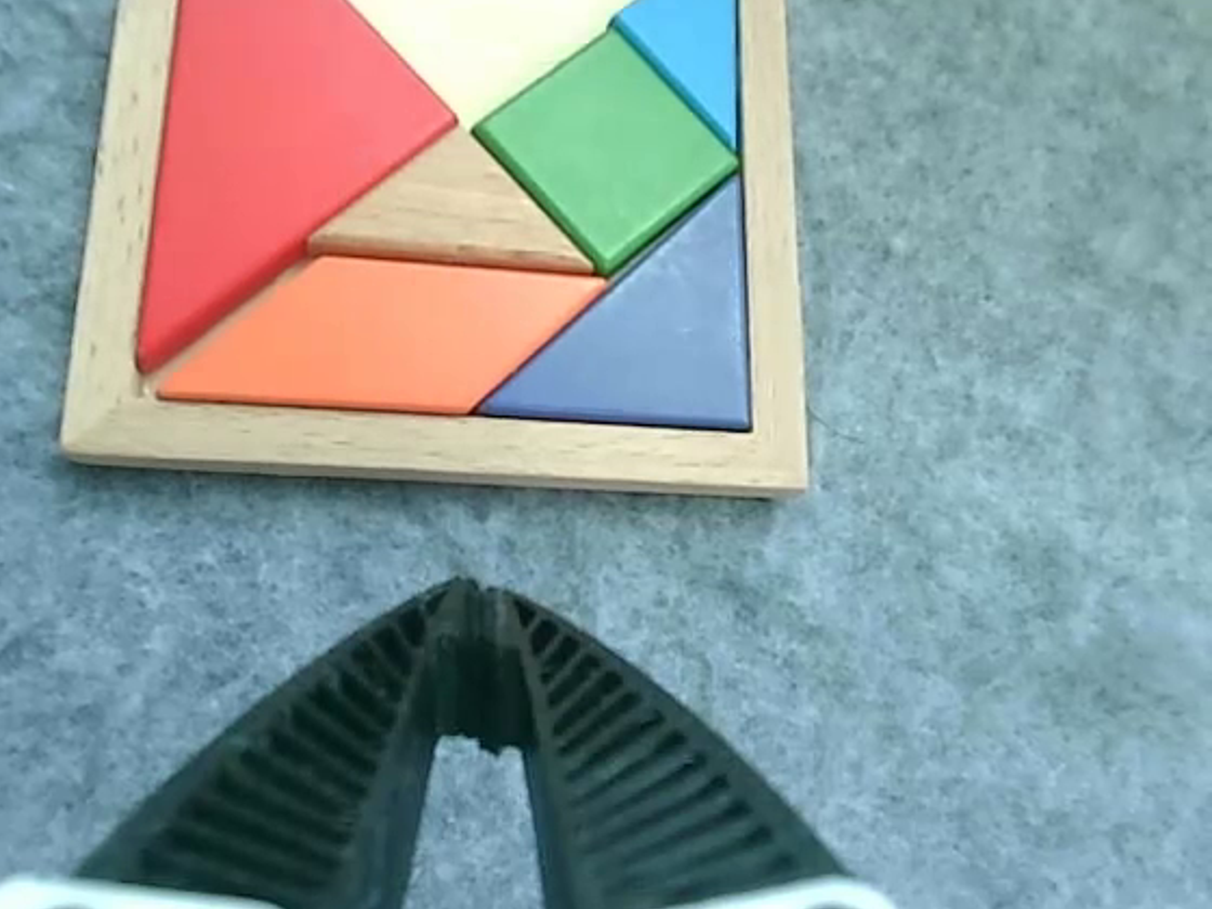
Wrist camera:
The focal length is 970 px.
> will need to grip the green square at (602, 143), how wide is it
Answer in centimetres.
Just about 3.6cm.
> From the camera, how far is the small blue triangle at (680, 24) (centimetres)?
18.8cm or so.
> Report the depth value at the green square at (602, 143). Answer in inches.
Approximately 7.0in.
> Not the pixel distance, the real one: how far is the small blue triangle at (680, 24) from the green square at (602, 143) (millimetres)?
31mm
